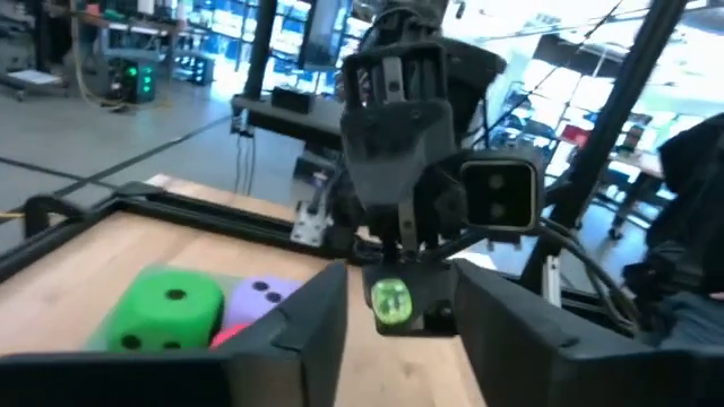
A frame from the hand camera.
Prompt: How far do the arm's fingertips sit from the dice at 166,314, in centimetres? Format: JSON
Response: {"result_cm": 28.1}

